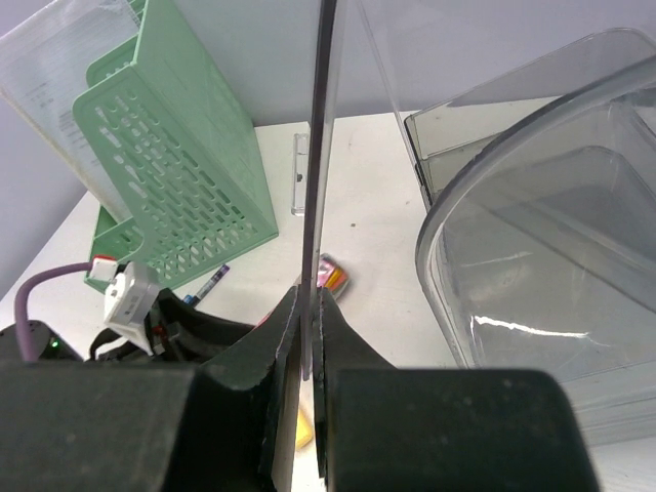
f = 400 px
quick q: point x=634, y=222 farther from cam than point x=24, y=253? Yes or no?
No
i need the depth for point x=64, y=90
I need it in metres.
Approx. 0.512 meters
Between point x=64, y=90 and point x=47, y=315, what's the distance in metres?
Approx. 0.387 meters
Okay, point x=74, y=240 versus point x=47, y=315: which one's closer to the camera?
Point x=47, y=315
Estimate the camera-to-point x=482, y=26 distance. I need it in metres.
Approx. 0.489 meters
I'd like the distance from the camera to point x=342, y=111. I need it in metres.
Approx. 0.674 meters
